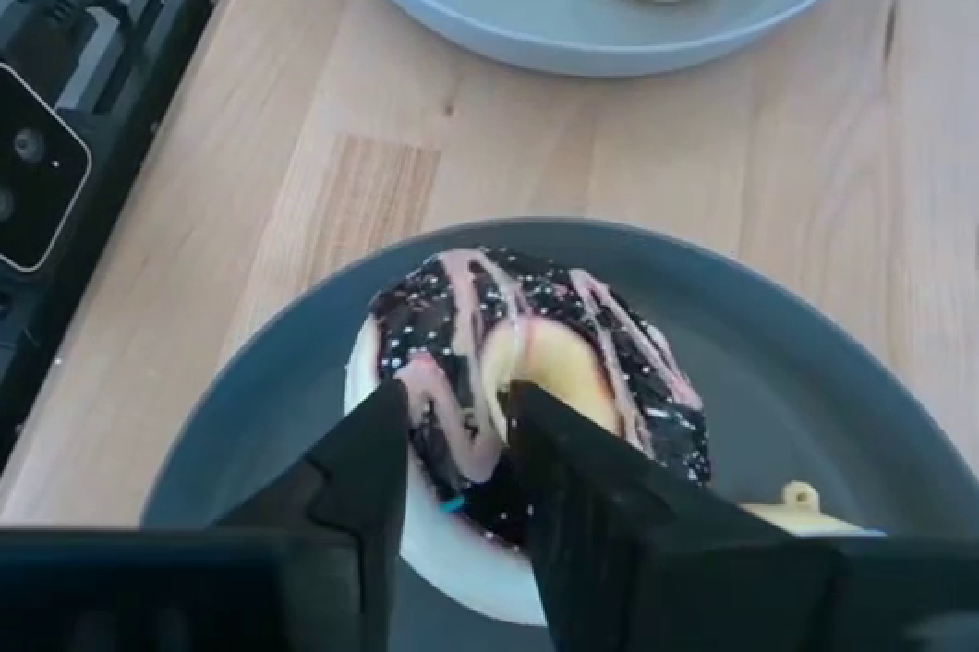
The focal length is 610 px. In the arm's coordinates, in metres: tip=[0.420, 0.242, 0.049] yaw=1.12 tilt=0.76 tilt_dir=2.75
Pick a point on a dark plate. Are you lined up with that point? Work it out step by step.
Dark plate: pixel (241, 431)
Where the gripper would land if lowered straight down: (463, 421)
Offset right in the picture ≈ -0.054 m
Offset up in the picture ≈ 0.007 m
Picture right, in the arm's axes = (cos(yaw), sin(yaw)) = (cos(1.12), sin(1.12)) = (0.436, 0.900)
Picture up, in the arm's axes = (-sin(yaw), cos(yaw)) = (-0.900, 0.436)
Move = offset right × picture right + offset up × picture up = -0.054 × (0.436, 0.900) + 0.007 × (-0.900, 0.436) = (-0.030, -0.046) m
Goal = tip + move = (0.420, 0.242) + (-0.030, -0.046) = (0.390, 0.196) m
Length of the move = √((-0.030)² + (-0.046)²) = 0.055 m
Lined up (within 0.02 m)? 0.055 ≥ 0.02, so no
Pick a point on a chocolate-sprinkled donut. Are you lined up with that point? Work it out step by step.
Chocolate-sprinkled donut: pixel (555, 313)
Where the gripper would land if lowered straight down: (463, 421)
Offset right in the picture ≈ 0.019 m
Offset up in the picture ≈ 0.023 m
Picture right, in the arm's axes = (cos(yaw), sin(yaw)) = (cos(1.12), sin(1.12)) = (0.436, 0.900)
Picture up, in the arm's axes = (-sin(yaw), cos(yaw)) = (-0.900, 0.436)
Move = offset right × picture right + offset up × picture up = 0.019 × (0.436, 0.900) + 0.023 × (-0.900, 0.436) = (-0.012, 0.027) m
Goal = tip + move = (0.420, 0.242) + (-0.012, 0.027) = (0.408, 0.269) m
Length of the move = √((-0.012)² + 0.027²) = 0.030 m
Lined up (within 0.02 m)? 0.030 ≥ 0.02, so no
